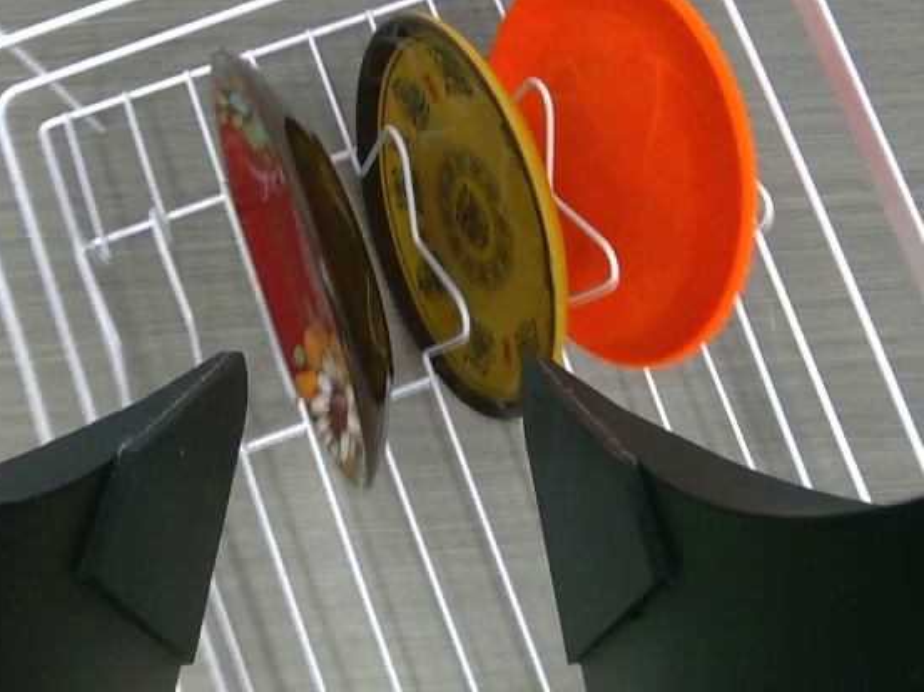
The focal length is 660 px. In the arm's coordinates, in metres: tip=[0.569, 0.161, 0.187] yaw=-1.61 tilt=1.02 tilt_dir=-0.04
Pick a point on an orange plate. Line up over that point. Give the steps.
Orange plate: pixel (654, 141)
Where the gripper would land: (382, 372)
Offset right in the image ≈ 0.088 m
Offset up in the image ≈ 0.076 m
Image right, in the arm's axes = (cos(yaw), sin(yaw)) = (cos(-1.61), sin(-1.61)) = (-0.039, -0.999)
Image up, in the arm's axes = (-sin(yaw), cos(yaw)) = (0.999, -0.039)
Move = offset right · image right + offset up · image up = 0.088 · (-0.039, -0.999) + 0.076 · (0.999, -0.039) = (0.072, -0.091) m
Goal = tip + move = (0.569, 0.161) + (0.072, -0.091) = (0.641, 0.070) m
Length of the move = √(0.072² + (-0.091)²) = 0.116 m
Lined up to begin with (within 0.02 m)? 0.116 ≥ 0.02, so no
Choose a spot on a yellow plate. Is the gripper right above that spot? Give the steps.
Yellow plate: pixel (483, 198)
Where the gripper would land: (382, 372)
Offset right in the image ≈ 0.034 m
Offset up in the image ≈ 0.059 m
Image right, in the arm's axes = (cos(yaw), sin(yaw)) = (cos(-1.61), sin(-1.61)) = (-0.039, -0.999)
Image up, in the arm's axes = (-sin(yaw), cos(yaw)) = (0.999, -0.039)
Move = offset right · image right + offset up · image up = 0.034 · (-0.039, -0.999) + 0.059 · (0.999, -0.039) = (0.058, -0.036) m
Goal = tip + move = (0.569, 0.161) + (0.058, -0.036) = (0.627, 0.125) m
Length of the move = √(0.058² + (-0.036)²) = 0.068 m
Lined up (within 0.02 m)? 0.068 ≥ 0.02, so no
